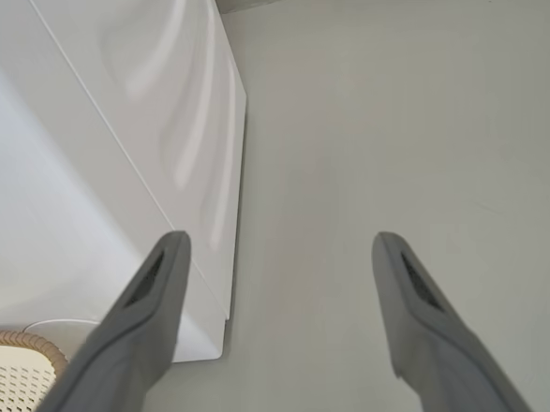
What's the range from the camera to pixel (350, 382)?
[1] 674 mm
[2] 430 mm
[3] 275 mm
[2] 430 mm
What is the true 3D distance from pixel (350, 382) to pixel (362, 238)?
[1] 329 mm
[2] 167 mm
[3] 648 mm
[2] 167 mm
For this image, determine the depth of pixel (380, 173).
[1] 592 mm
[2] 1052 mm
[1] 592 mm
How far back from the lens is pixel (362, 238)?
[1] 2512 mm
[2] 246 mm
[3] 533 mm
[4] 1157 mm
[3] 533 mm
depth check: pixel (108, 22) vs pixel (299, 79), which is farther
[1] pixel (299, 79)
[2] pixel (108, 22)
[1] pixel (299, 79)
